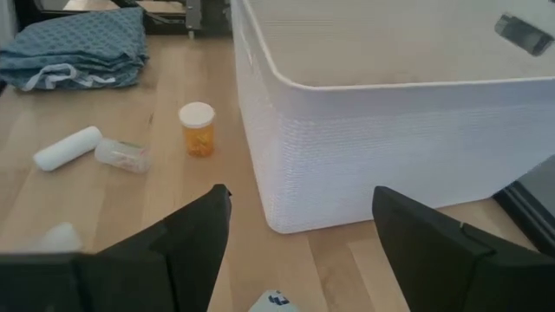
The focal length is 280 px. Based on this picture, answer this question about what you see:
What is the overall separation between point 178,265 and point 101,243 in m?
0.29

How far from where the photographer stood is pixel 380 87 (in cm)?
16.5

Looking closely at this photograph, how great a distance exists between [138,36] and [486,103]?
0.54 metres

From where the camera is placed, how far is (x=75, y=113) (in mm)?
426

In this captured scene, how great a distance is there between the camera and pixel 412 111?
0.624ft

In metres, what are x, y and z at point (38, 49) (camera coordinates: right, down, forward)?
(-0.372, -0.166, 0.437)

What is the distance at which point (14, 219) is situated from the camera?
304mm

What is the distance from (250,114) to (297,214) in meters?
0.12

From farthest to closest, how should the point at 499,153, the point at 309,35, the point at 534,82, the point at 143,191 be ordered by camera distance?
the point at 309,35
the point at 143,191
the point at 499,153
the point at 534,82

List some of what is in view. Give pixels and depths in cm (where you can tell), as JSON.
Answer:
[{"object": "clear vial", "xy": [121, 155]}, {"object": "orange pill bottle", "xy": [197, 128], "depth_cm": 35.1}, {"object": "white roll", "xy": [67, 147], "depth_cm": 35.3}]

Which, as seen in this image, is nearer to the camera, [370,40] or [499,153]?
[499,153]

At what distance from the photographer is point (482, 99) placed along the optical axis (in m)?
0.20

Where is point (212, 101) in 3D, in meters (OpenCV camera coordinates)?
(-0.108, -0.092, 0.478)

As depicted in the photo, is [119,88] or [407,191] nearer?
[407,191]

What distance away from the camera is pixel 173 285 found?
0.201 feet

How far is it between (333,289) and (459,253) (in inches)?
10.10

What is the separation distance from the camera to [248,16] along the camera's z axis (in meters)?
0.22

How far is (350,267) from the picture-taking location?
0.31 m
